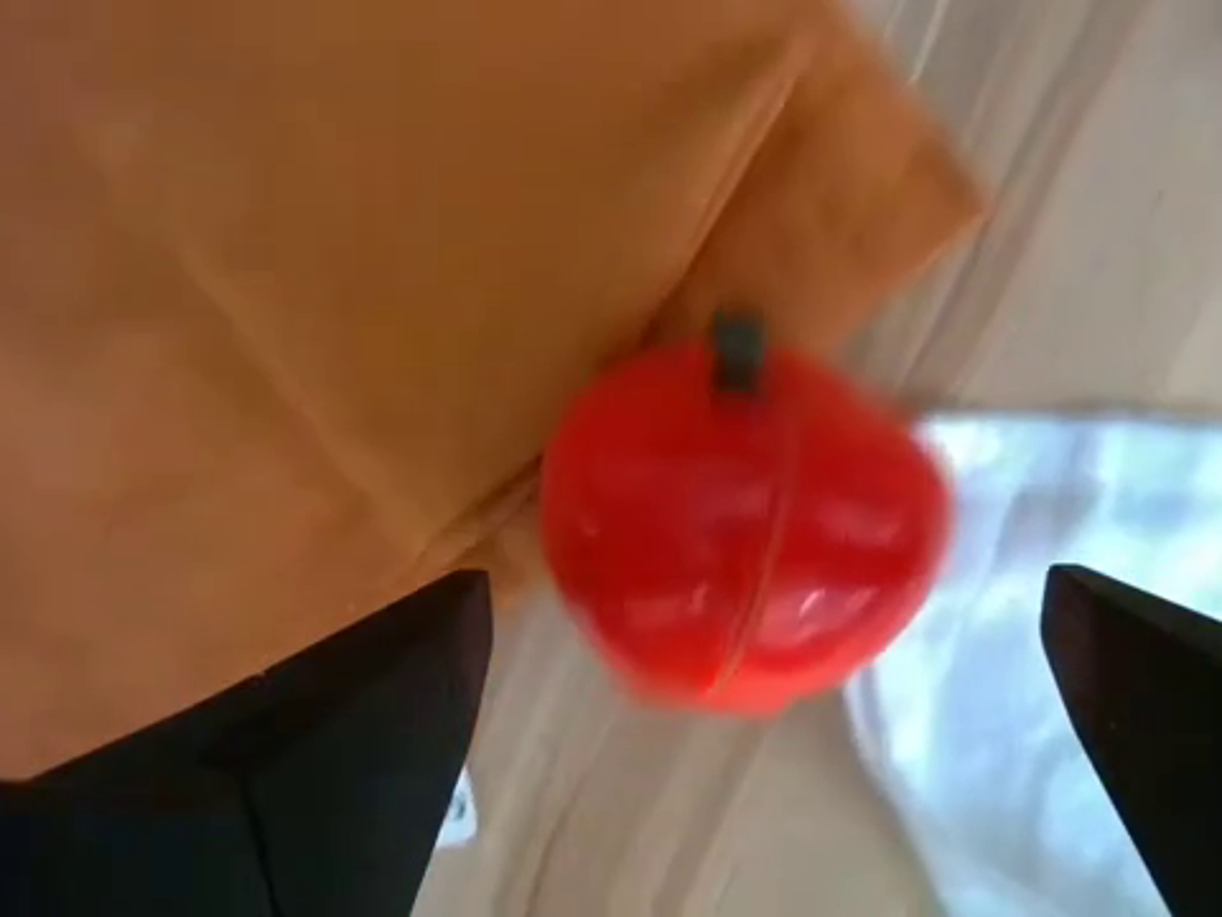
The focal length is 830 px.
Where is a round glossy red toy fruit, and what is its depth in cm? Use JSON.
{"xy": [747, 500], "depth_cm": 10.5}
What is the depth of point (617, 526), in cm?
10.9
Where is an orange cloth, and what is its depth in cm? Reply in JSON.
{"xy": [283, 233], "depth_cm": 14.7}
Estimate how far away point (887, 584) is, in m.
0.112
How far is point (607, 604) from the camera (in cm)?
11.1
